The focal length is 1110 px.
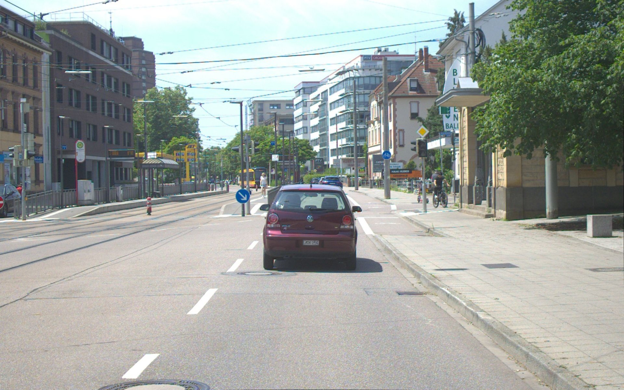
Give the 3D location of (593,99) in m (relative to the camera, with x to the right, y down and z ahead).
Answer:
(6.78, -2.17, 26.57)

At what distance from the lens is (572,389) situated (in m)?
7.86

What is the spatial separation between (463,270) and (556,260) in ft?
7.72

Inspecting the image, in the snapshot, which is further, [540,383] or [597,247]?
[597,247]

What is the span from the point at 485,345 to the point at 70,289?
7533 mm

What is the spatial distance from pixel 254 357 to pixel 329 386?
1.52m

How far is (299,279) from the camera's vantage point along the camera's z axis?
57.3ft

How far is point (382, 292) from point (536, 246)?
827cm

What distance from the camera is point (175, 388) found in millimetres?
8382

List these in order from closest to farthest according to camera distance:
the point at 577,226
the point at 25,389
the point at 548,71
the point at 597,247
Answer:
the point at 25,389 → the point at 597,247 → the point at 548,71 → the point at 577,226

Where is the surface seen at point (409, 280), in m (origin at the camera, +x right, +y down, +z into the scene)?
(1.56, 1.39, 17.36)

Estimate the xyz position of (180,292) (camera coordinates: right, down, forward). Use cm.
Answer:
(-179, 139, 1531)

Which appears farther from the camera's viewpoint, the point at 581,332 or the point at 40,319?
the point at 40,319

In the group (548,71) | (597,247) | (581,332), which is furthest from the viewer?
(548,71)

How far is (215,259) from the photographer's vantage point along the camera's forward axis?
843 inches

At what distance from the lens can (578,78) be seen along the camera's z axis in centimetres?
2759

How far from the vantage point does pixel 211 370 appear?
29.6 ft

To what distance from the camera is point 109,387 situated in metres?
8.36

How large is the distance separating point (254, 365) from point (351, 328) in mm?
2667

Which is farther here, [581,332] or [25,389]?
[581,332]

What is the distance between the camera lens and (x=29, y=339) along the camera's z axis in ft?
36.4

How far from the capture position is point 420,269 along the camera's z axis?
18.7m

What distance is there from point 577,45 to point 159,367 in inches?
848
